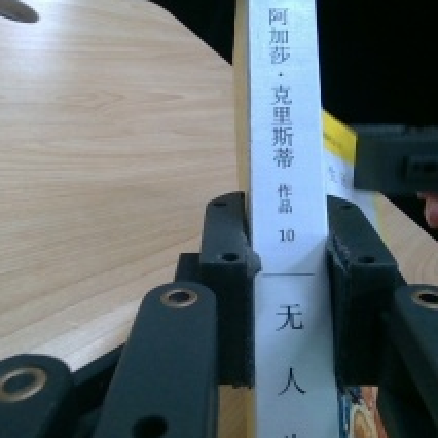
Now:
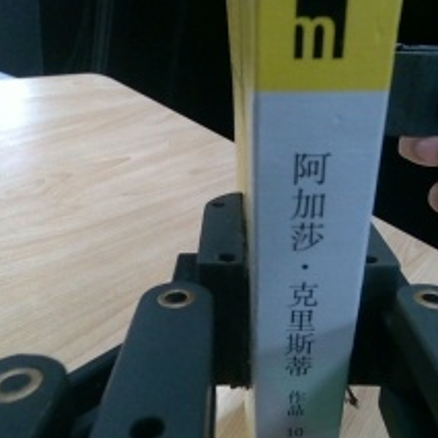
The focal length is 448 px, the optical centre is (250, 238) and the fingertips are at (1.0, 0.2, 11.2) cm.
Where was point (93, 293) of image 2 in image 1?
[140, 223]
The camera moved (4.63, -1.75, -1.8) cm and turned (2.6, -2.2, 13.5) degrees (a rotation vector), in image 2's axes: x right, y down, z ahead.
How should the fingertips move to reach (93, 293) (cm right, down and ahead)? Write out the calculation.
In image 1: (140, 223)
Lens distortion: small
Corrected for the turn = (140, 223) rotated by (-2.6, 2.2, -13.5) degrees = (160, 267)
Parallax in x = 160 - 93 = 67 px
Pixels from centre = 160 - 250 = -90 px
Depth = (focal length * move right - pixels from centre * move ahead) / parallax = (448 * 4.63 - (-90) * (-1.8)) / 67 = (2074.24 - 162) / 67 = 1912.24 / 67 = 28.5 cm
Right of the camera = (x - centre x) * depth / focal length = (93 - 250) * 28.5 / 448 = -10.0 cm
Down from the camera = (y - centre y) * depth / focal length = (293 - 238) * 28.5 / 448 = 3.5 cm
Offset = (right, down, depth) - fingertips = (-10.0, 3.5, 28.5) - (1.0, 0.2, 11.2) = (-11.0, 3.3, 17.3) cm
Is that point where the fingertips would close? no
